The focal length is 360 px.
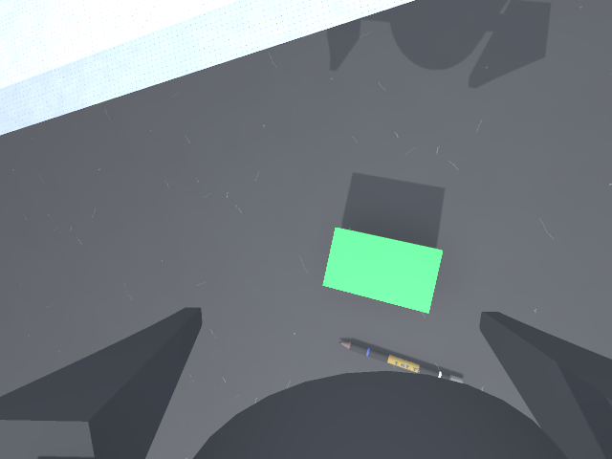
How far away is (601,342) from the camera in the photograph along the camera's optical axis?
0.973 feet

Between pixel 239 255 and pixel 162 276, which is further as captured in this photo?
pixel 162 276

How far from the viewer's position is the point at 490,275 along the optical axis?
1.051 ft

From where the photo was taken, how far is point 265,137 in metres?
0.38

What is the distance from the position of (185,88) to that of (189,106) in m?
0.02

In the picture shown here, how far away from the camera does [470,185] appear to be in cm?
32.7

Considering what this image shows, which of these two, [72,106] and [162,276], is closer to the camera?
[162,276]

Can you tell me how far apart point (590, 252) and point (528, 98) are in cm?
14.1

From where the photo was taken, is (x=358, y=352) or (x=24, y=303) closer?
(x=358, y=352)

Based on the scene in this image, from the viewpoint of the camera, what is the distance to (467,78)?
33.1 centimetres

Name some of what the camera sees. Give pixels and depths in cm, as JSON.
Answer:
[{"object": "pen", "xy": [398, 361], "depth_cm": 33.3}, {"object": "block", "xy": [382, 269], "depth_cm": 27.8}]

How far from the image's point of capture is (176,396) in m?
0.40

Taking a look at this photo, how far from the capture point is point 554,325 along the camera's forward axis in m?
0.31

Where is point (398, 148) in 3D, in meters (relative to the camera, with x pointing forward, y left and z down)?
(0.345, -0.087, -0.077)

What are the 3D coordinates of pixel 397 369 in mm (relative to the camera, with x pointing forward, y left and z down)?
(340, -85, 131)

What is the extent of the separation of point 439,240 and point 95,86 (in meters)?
1.41

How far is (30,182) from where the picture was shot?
473 millimetres

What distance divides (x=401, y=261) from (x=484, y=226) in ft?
0.34
